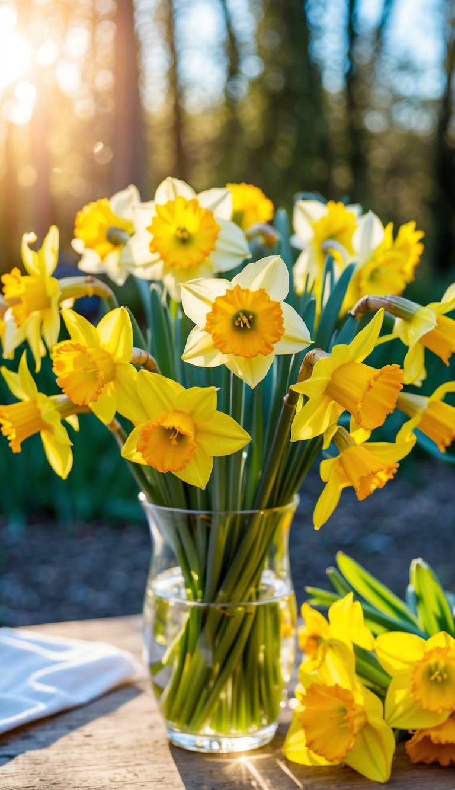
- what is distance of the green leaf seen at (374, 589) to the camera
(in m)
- Roughly 0.933 meters from the viewpoint.
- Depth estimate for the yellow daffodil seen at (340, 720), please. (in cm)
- 80.1 centimeters, roughly.
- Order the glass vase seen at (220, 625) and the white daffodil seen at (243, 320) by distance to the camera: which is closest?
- The white daffodil, I think.
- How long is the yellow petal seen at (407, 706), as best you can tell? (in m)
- Best guess, 0.038 meters.
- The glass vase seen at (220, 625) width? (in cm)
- Something like 10.8 centimeters.
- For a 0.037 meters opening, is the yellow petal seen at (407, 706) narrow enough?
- Yes
